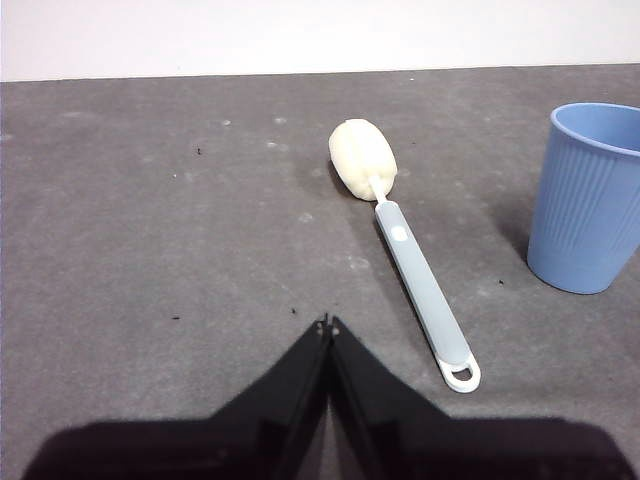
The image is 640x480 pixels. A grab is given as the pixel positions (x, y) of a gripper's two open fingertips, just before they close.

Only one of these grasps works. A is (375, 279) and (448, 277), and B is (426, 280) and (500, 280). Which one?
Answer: A

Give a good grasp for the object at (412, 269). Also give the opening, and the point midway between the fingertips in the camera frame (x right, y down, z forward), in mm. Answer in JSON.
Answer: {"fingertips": [[386, 289], [444, 283]], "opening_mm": 40, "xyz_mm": [59, 30, 301]}

